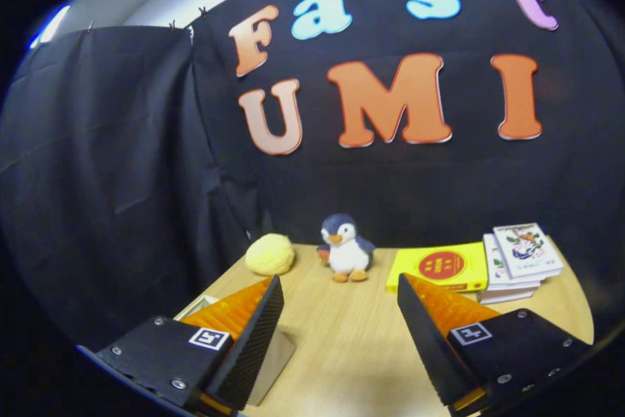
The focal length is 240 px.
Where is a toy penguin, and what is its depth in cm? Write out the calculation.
Pixel: (344, 249)
Edges: (328, 251), (371, 242)
Size in pixels = √((371 − 328)² + (251 − 242)²) = 44 px
True size ≈ 12.5 cm
Distance from the camera = focal length × true size / size in pixels = 240 × 12.5 / 44 = 68.2 cm
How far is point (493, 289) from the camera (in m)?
0.408
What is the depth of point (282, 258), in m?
0.700
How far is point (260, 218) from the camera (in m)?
1.160
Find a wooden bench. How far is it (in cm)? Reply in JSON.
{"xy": [359, 339], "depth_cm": 41.6}
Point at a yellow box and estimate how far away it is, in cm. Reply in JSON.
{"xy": [439, 267], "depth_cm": 53.4}
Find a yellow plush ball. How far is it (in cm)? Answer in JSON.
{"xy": [270, 254], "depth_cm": 68.6}
